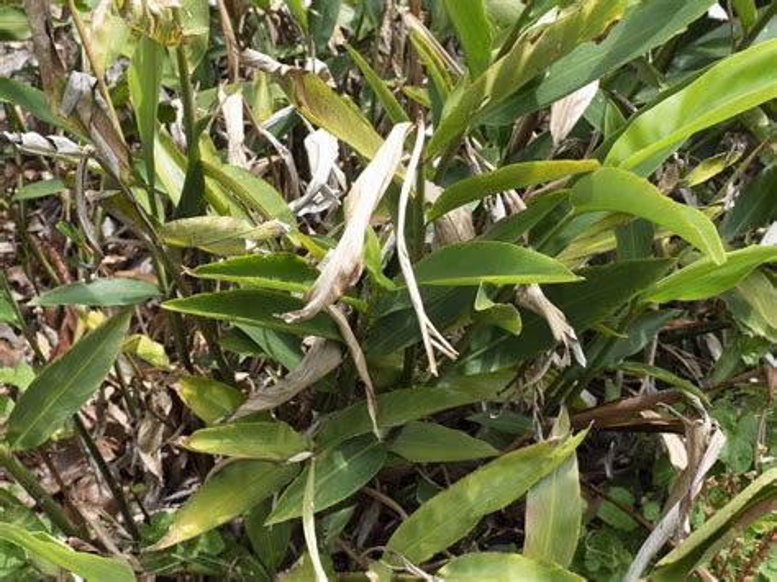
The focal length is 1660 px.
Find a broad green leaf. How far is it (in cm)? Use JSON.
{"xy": [572, 305], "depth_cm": 171.9}
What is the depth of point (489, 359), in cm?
175.2
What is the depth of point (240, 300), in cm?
166.0
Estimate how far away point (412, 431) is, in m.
1.78
